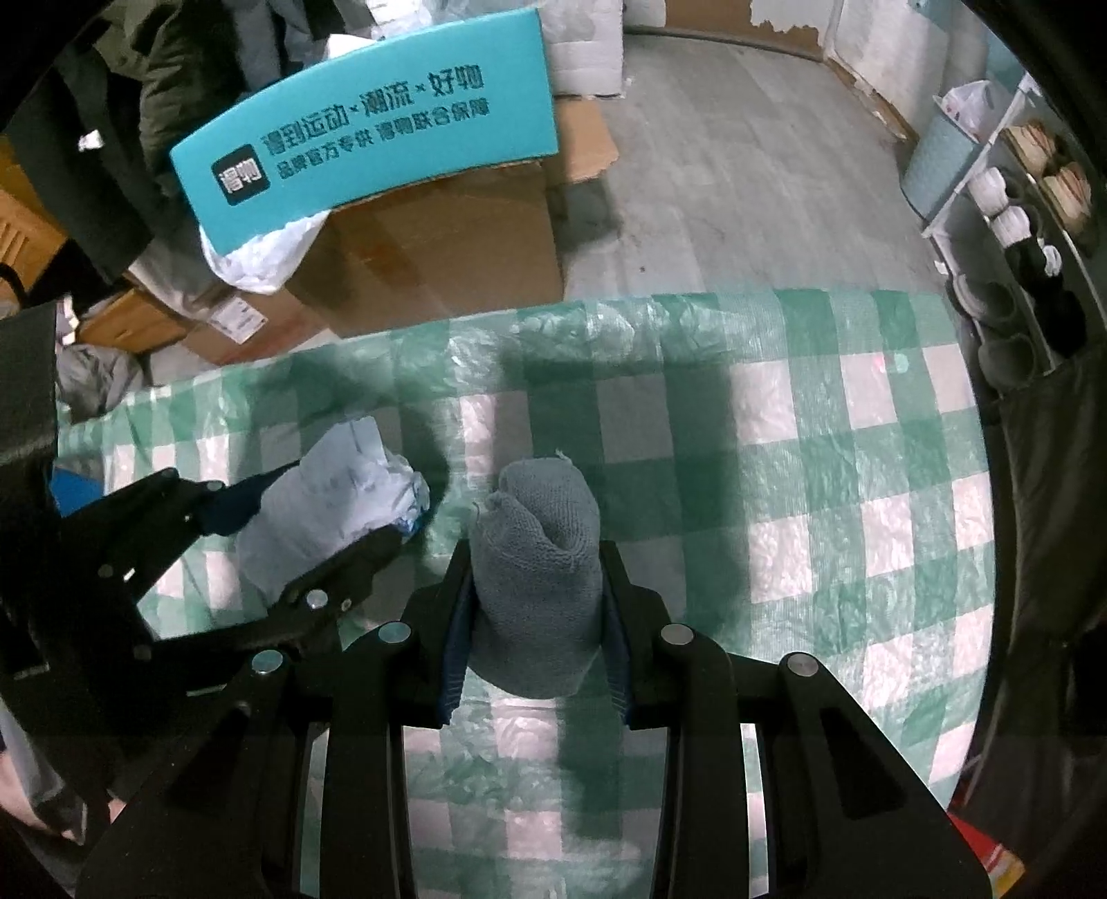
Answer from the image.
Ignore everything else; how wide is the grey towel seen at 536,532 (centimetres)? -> About 2.9 centimetres across.
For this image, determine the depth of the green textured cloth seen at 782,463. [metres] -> About 0.165 metres from the camera.
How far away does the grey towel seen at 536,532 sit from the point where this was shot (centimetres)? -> That's 8.8 centimetres.
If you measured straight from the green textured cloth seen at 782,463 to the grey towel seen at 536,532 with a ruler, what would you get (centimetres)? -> It's about 13.3 centimetres.
